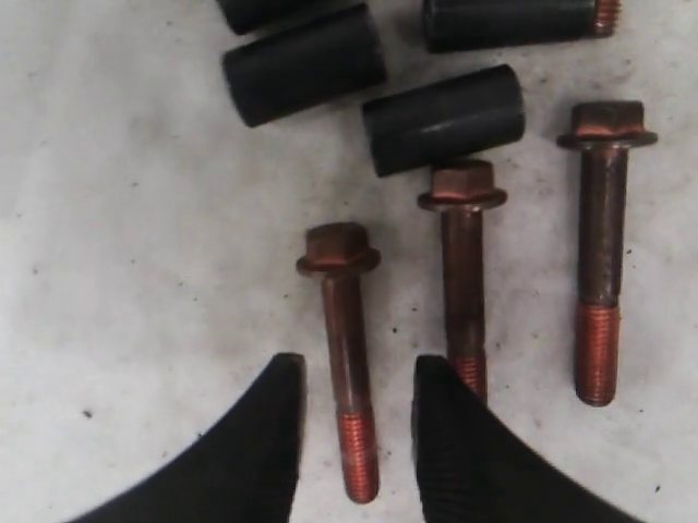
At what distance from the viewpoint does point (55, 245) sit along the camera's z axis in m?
0.14

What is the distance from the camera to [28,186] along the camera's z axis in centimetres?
13.7

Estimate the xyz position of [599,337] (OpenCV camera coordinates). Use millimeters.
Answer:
(59, 24, 130)

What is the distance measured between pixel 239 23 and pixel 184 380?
0.301 ft

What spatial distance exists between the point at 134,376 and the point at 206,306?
0.093 ft

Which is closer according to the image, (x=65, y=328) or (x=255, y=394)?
(x=255, y=394)

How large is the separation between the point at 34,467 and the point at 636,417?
0.16m

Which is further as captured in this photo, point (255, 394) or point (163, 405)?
point (163, 405)

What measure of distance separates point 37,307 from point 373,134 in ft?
0.33

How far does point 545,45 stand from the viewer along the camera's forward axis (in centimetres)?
12.7

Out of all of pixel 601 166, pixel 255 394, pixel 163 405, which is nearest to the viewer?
pixel 255 394

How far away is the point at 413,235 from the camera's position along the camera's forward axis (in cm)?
13.6

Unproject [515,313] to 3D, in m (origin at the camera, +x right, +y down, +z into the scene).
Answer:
(0.042, 0.019, 0.139)

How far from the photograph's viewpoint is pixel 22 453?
0.496ft

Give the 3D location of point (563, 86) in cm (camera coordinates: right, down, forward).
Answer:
(5.0, -3.6, 12.8)

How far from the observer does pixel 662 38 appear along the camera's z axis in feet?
0.41

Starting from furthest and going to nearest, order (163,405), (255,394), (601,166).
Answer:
(163,405) > (601,166) > (255,394)

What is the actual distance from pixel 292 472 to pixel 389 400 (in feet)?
0.16

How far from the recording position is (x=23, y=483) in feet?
0.50

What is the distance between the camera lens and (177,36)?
129 millimetres

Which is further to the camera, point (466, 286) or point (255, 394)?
point (466, 286)

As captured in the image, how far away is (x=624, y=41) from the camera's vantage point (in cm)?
12.6
